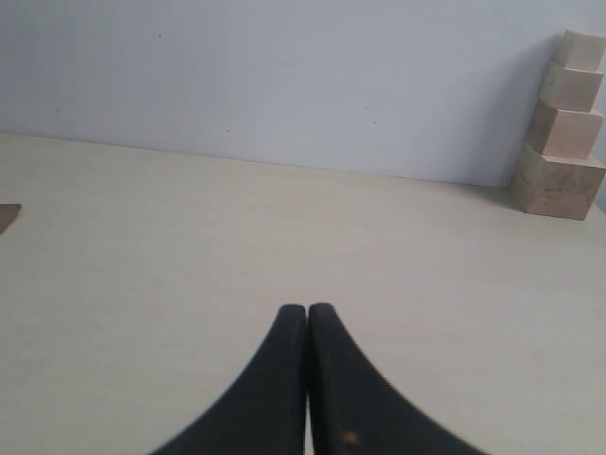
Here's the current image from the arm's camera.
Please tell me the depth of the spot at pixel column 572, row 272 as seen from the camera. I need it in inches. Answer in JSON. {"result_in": 20.4}
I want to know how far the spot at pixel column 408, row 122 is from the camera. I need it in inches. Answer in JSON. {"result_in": 25.2}
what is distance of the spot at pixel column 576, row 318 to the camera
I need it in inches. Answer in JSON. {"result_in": 17.7}
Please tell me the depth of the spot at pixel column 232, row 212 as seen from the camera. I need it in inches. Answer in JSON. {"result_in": 21.6}
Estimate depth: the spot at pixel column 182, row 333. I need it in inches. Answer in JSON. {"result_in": 15.0}
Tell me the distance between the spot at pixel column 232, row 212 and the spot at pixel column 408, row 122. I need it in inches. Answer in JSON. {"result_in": 10.8}
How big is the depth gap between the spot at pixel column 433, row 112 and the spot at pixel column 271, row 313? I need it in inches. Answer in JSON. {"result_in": 8.7}
